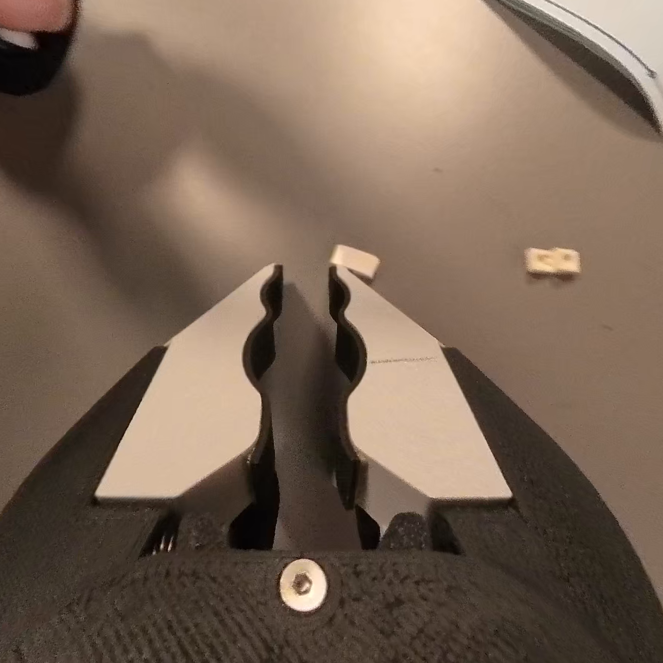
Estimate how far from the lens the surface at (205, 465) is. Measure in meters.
0.069 m from the camera.
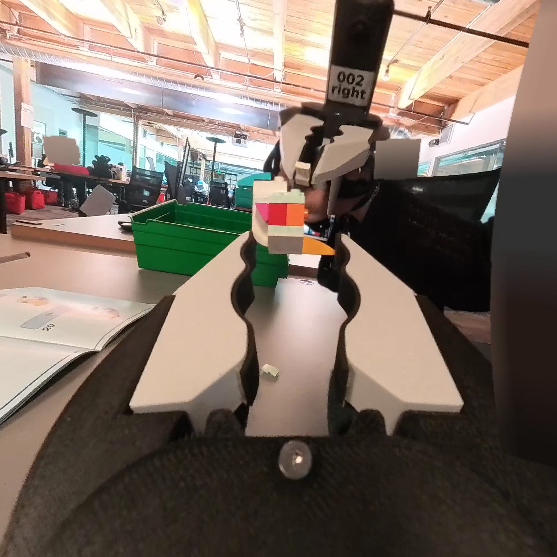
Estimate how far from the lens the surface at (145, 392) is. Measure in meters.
0.068 m from the camera.
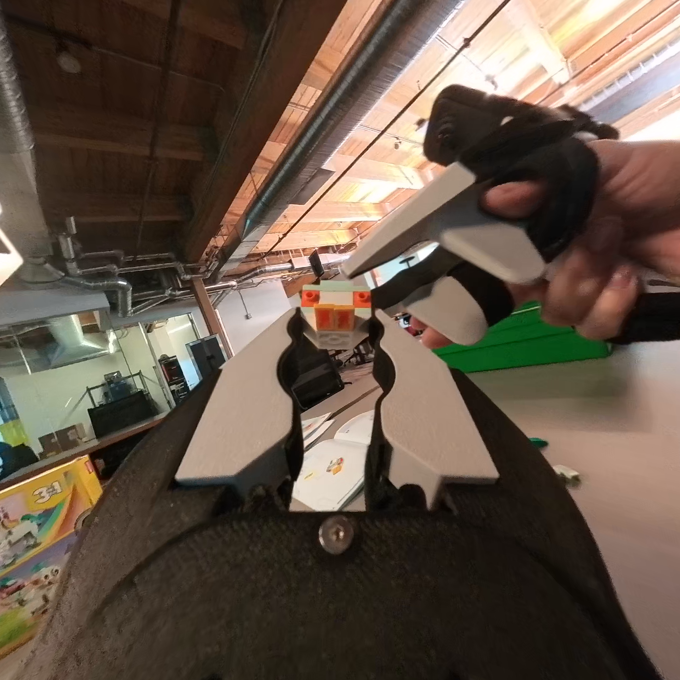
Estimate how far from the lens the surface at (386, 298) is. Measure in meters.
0.162 m from the camera.
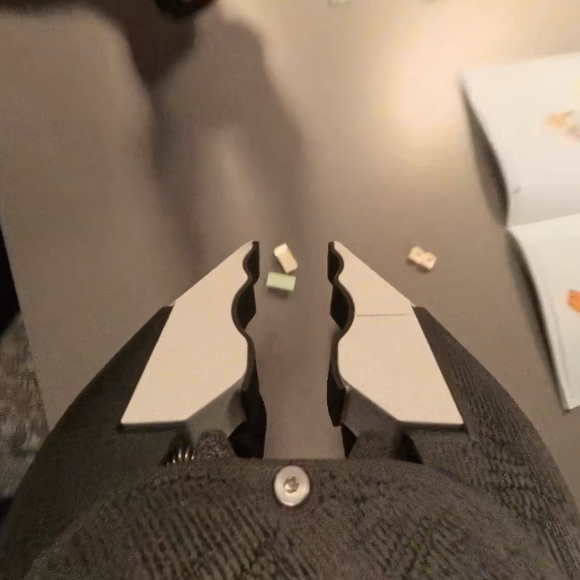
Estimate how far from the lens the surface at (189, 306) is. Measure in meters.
0.096 m from the camera.
